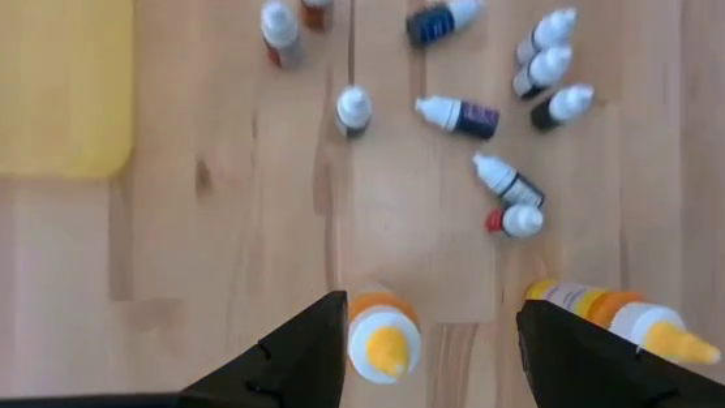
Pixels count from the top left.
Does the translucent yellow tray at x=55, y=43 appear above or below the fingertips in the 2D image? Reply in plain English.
In the 2D image, the translucent yellow tray at x=55, y=43 is above the fingertips.
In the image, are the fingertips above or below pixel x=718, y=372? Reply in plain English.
In the image, the fingertips are above pixel x=718, y=372.
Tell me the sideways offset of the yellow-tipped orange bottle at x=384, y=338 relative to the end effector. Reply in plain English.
For the yellow-tipped orange bottle at x=384, y=338: 1.6 centimetres to the left.
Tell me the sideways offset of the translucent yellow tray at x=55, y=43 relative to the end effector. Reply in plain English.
For the translucent yellow tray at x=55, y=43: 19.4 centimetres to the left.
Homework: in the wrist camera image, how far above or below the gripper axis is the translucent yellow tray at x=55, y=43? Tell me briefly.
Should be 7.7 centimetres up.
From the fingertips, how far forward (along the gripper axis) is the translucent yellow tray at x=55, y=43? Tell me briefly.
Close to 14.6 centimetres.
